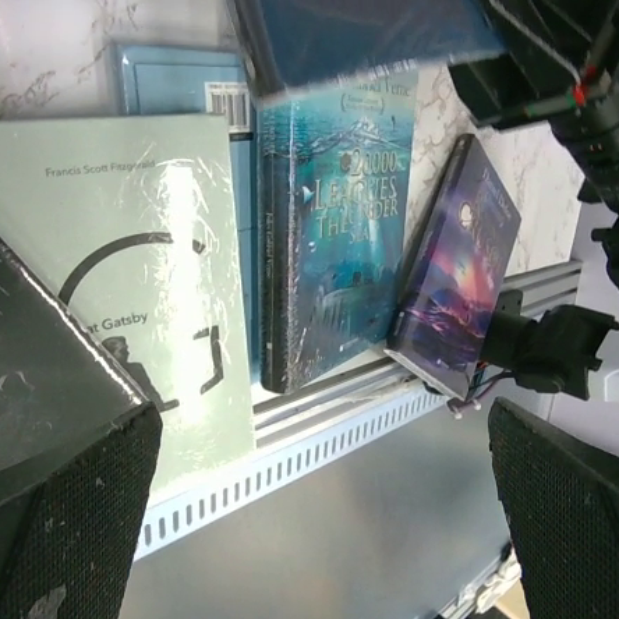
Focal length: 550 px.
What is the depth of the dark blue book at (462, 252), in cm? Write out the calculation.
Actual span ~ 21.8 cm
Edges: (424, 379), (490, 163)
Apparent span = sqrt((490 - 424)**2 + (379 - 163)**2) = 226 px
Distance from the camera = focal length * actual span / apparent span = 550 * 21.8 / 226 = 53.1 cm
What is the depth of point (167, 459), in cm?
33.2
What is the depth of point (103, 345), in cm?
28.5
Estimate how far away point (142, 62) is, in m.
0.275
